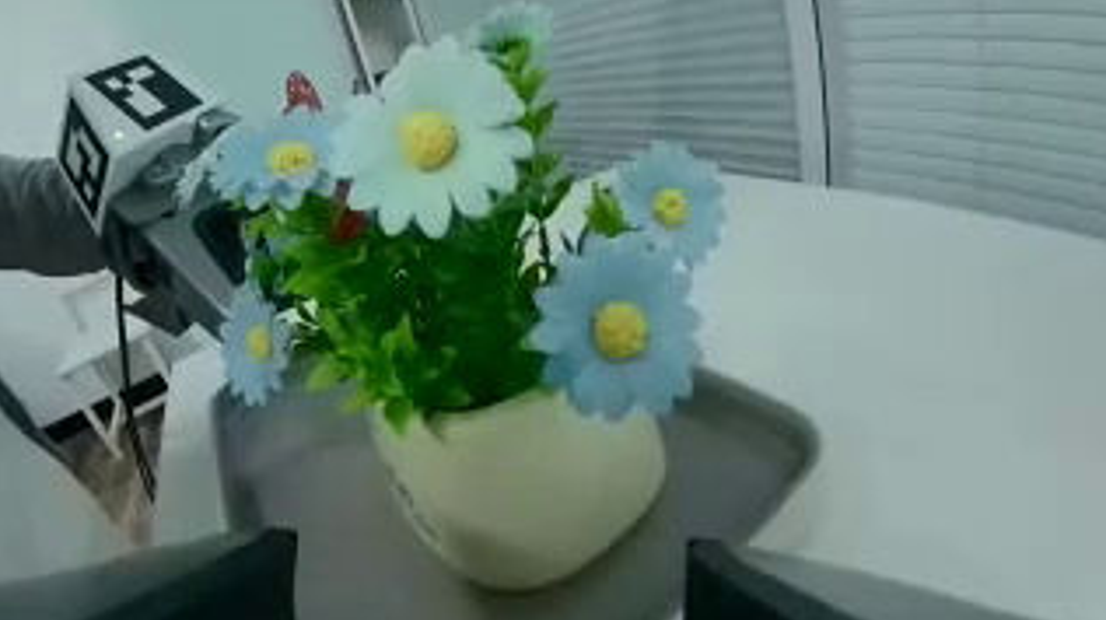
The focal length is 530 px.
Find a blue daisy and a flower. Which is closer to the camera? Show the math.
Blue daisy: at (253, 334), depth: about 14.6 cm
Flower: at (617, 324), depth: about 10.6 cm
Depths: 10.6 < 14.6
Closer to the camera: flower
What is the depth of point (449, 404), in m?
0.154
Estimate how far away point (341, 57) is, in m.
2.140
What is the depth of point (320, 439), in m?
0.293
